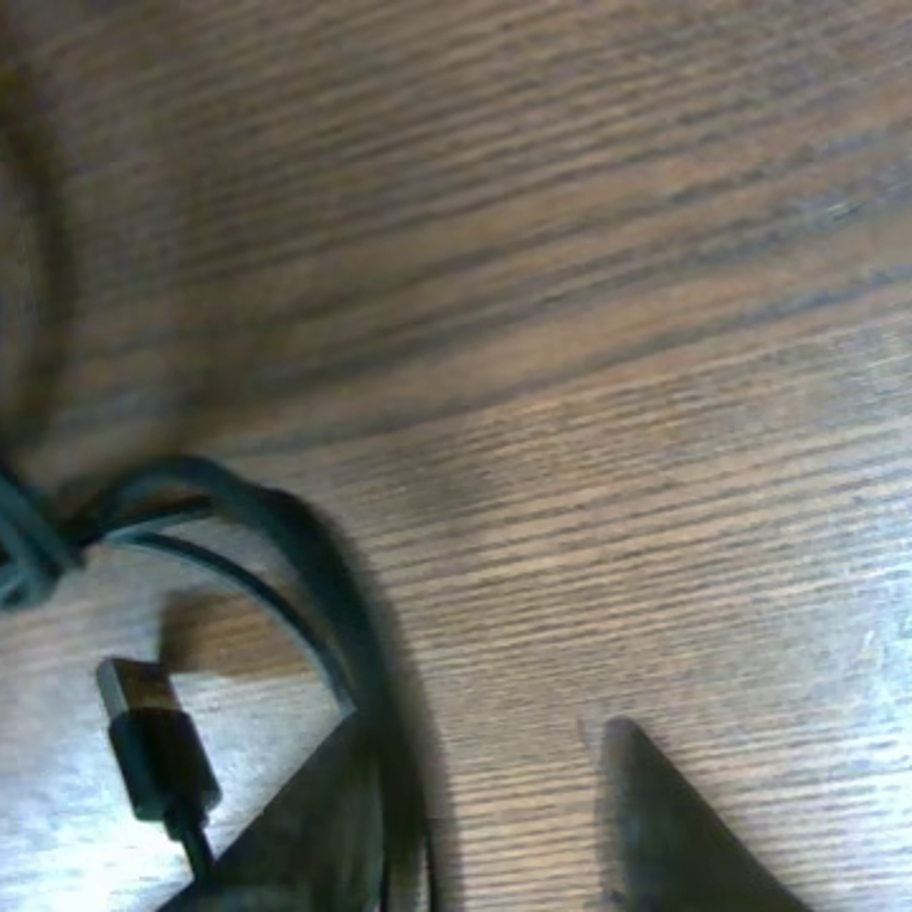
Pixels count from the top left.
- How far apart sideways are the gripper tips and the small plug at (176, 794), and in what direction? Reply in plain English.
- Compared with the fingertips, the small plug at (176, 794) sits off to the side by 5.5 centimetres to the left.
